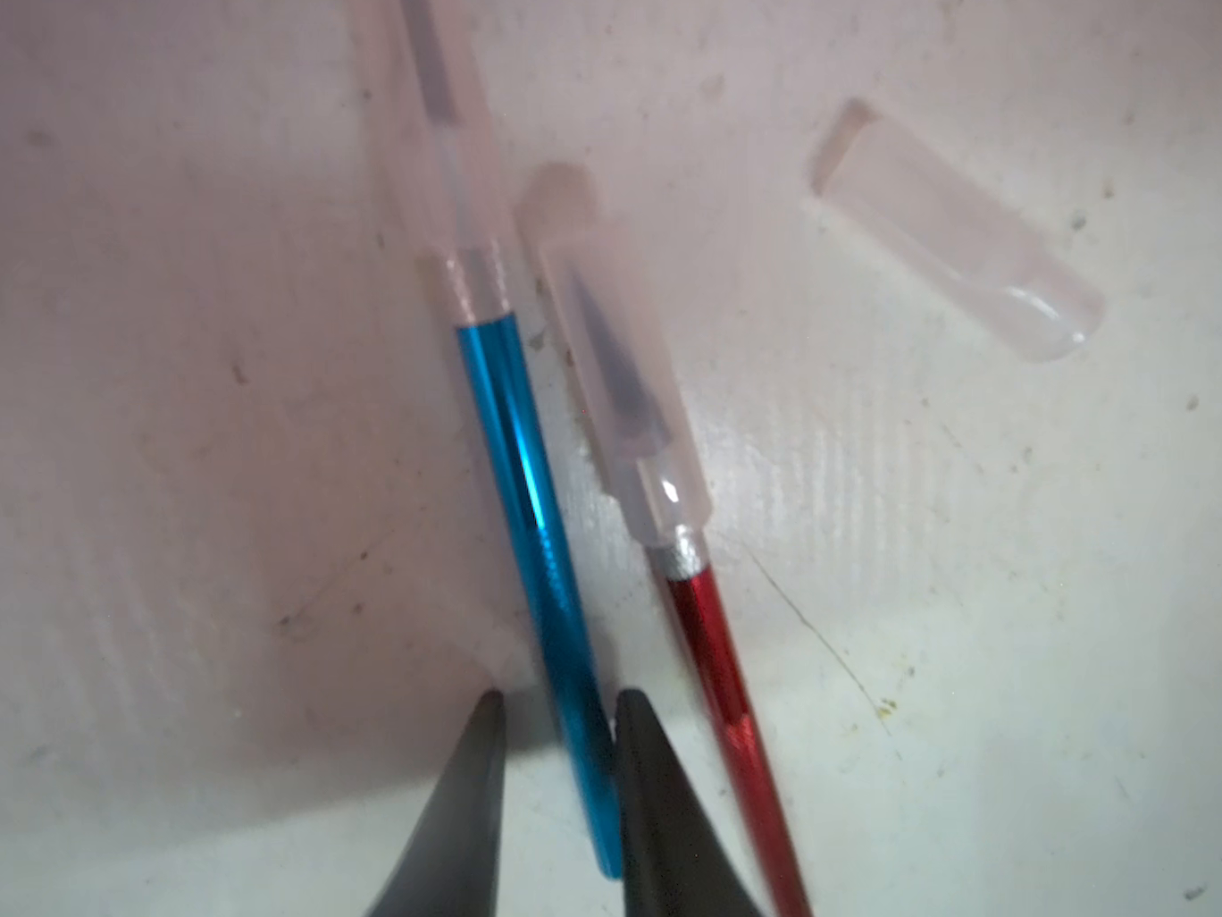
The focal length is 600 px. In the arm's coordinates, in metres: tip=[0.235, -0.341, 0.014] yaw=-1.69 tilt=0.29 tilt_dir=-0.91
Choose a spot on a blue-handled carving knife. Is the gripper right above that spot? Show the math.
Blue-handled carving knife: pixel (523, 492)
Spot straight below the gripper: (560, 725)
Offset right in the picture ≈ -0.006 m
Offset up in the picture ≈ 0.039 m
Picture right, in the arm's axes = (cos(yaw), sin(yaw)) = (cos(-1.69), sin(-1.69)) = (-0.119, -0.993)
Picture up, in the arm's axes = (-sin(yaw), cos(yaw)) = (0.993, -0.119)
Move = offset right × picture right + offset up × picture up = -0.006 × (-0.119, -0.993) + 0.039 × (0.993, -0.119) = (0.039, 0.001) m
Goal = tip + move = (0.235, -0.341) + (0.039, 0.001) = (0.274, -0.340) m
Distance to move = √(0.039² + 0.001²) = 0.039 m
Lined up (within 0.02 m)? 0.039 ≥ 0.02, so no
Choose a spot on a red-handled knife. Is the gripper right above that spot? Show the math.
Red-handled knife: pixel (722, 677)
Spot straight below the gripper: (560, 725)
Offset right in the picture ≈ 0.027 m
Offset up in the picture ≈ 0.005 m
Picture right, in the arm's axes = (cos(yaw), sin(yaw)) = (cos(-1.69), sin(-1.69)) = (-0.119, -0.993)
Picture up, in the arm's axes = (-sin(yaw), cos(yaw)) = (0.993, -0.119)
Move = offset right × picture right + offset up × picture up = 0.027 × (-0.119, -0.993) + 0.005 × (0.993, -0.119) = (0.002, -0.027) m
Goal = tip + move = (0.235, -0.341) + (0.002, -0.027) = (0.237, -0.368) m
Distance to move = √(0.002² + (-0.027)²) = 0.027 m
Lined up (within 0.02 m)? 0.027 ≥ 0.02, so no
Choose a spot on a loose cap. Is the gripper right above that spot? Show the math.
Loose cap: pixel (949, 231)
Spot straight below the gripper: (560, 725)
Offset right in the picture ≈ 0.058 m
Offset up in the picture ≈ 0.070 m
Picture right, in the arm's axes = (cos(yaw), sin(yaw)) = (cos(-1.69), sin(-1.69)) = (-0.119, -0.993)
Picture up, in the arm's axes = (-sin(yaw), cos(yaw)) = (0.993, -0.119)
Move = offset right × picture right + offset up × picture up = 0.058 × (-0.119, -0.993) + 0.070 × (0.993, -0.119) = (0.063, -0.066) m
Goal = tip + move = (0.235, -0.341) + (0.063, -0.066) = (0.298, -0.407) m
Distance to move = √(0.063² + (-0.066)²) = 0.091 m
Lined up (within 0.02 m)? 0.091 ≥ 0.02, so no
